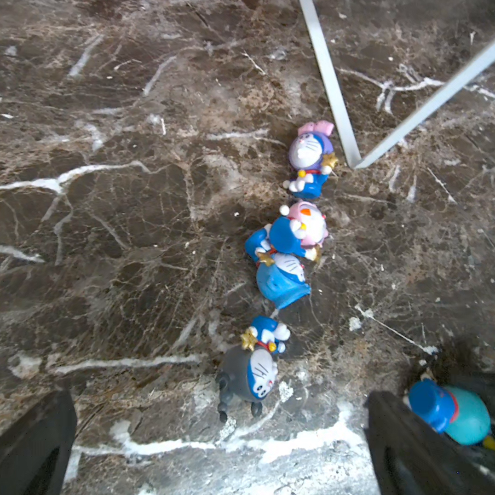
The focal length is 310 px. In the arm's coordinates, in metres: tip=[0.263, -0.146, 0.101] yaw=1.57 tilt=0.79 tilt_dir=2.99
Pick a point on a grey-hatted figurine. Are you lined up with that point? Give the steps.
Grey-hatted figurine: pixel (250, 370)
Where the gripper would land if lowered straight down: (195, 372)
Error right in the picture ≈ 0.027 m
Error up in the picture ≈ 0.003 m
Picture right, in the arm's axes = (cos(yaw), sin(yaw)) = (cos(1.57), sin(1.57)) = (0.001, 1.000)
Picture up, in the arm's axes = (-sin(yaw), cos(yaw)) = (-1.000, 0.001)
Move = error right * picture right + error up * picture up = 0.027 * (0.001, 1.000) + 0.003 * (-1.000, 0.001) = (-0.003, 0.027) m
New position = tip + move = (0.263, -0.146) + (-0.003, 0.027) = (0.260, -0.119) m
Distance to move = sqrt((-0.003)^2 + 0.027^2) = 0.027 m
Lined up (within 0.02 m)? 0.027 >= 0.02, so no
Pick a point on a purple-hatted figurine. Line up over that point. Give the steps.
Purple-hatted figurine: pixel (308, 156)
Where the gripper would land if lowered straight down: (195, 372)
Error right in the picture ≈ 0.071 m
Error up in the picture ≈ 0.126 m
Picture right, in the arm's axes = (cos(yaw), sin(yaw)) = (cos(1.57), sin(1.57)) = (0.001, 1.000)
Picture up, in the arm's axes = (-sin(yaw), cos(yaw)) = (-1.000, 0.001)
Move = error right * picture right + error up * picture up = 0.071 * (0.001, 1.000) + 0.126 * (-1.000, 0.001) = (-0.126, 0.071) m
New position = tip + move = (0.263, -0.146) + (-0.126, 0.071) = (0.137, -0.075) m
Distance to move = sqrt((-0.126)^2 + 0.071^2) = 0.145 m
Lined up before the move (within 0.02 m)? 0.145 >= 0.02, so no
